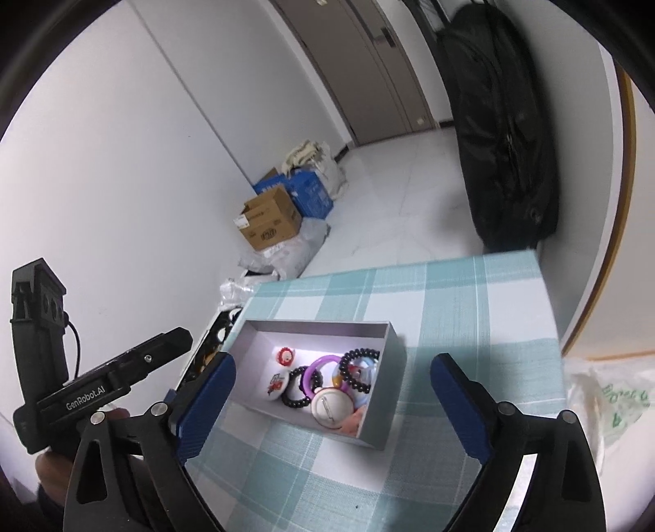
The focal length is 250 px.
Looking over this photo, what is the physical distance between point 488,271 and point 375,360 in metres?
0.164

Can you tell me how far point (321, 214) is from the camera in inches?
56.14

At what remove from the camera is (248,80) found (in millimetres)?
1222

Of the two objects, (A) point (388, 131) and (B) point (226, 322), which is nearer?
(B) point (226, 322)

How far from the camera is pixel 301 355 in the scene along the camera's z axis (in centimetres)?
29.7

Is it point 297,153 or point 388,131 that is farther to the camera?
point 388,131

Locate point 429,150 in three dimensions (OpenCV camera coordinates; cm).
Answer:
(70.1, -98.7, 159.0)

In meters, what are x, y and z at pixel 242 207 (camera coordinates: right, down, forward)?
(-0.506, -0.418, 1.273)

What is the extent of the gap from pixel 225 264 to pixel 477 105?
122.4 cm

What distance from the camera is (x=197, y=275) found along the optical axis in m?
1.067

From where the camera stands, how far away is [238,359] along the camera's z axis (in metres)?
0.274

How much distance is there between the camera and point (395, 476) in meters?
0.157

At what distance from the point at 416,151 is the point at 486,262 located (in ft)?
5.803

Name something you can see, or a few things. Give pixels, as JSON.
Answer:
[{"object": "ring", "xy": [285, 355]}]

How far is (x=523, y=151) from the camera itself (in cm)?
23.5

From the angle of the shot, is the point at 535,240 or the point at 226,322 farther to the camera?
the point at 226,322

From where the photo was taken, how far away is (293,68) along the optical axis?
1.598 metres

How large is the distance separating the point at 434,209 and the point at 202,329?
1238mm
